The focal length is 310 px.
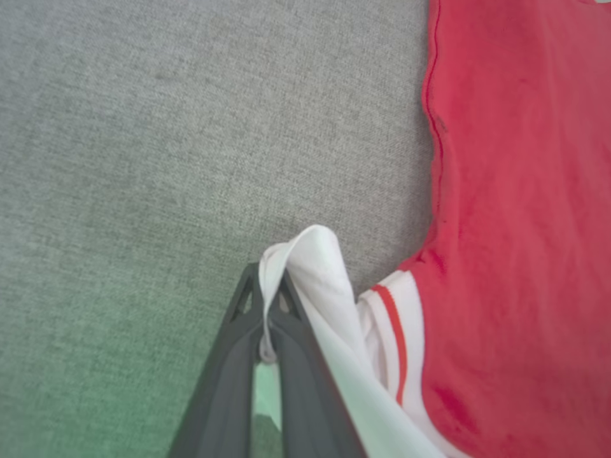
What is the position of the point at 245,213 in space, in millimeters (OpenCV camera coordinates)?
(-21, -5, 108)

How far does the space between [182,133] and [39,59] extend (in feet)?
0.173

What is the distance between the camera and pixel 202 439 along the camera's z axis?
0.050 metres

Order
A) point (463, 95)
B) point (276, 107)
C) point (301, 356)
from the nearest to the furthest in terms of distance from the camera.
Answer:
point (301, 356)
point (276, 107)
point (463, 95)

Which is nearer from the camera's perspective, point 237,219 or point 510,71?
point 237,219

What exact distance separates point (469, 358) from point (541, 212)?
0.076 metres

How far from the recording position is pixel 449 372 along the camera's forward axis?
120 mm

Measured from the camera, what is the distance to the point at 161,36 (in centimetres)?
10.6

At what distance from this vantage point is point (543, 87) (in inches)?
6.23

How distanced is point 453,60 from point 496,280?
0.102 metres

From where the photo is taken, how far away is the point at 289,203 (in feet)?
0.374

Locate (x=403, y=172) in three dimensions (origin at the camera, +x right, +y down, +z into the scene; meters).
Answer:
(0.040, -0.023, 0.132)

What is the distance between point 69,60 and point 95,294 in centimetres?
7.9

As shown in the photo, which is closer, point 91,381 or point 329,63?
point 91,381

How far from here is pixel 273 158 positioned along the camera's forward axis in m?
0.114

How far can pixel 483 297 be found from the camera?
132mm

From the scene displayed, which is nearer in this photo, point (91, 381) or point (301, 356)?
point (301, 356)

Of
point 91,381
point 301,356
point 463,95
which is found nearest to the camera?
point 301,356

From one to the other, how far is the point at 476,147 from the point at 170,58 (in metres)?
0.131

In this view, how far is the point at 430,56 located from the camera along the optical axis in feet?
0.479

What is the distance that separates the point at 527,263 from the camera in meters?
0.142

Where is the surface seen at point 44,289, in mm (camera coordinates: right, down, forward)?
(-78, 18, 85)

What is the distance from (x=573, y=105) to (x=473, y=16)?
6.9 cm
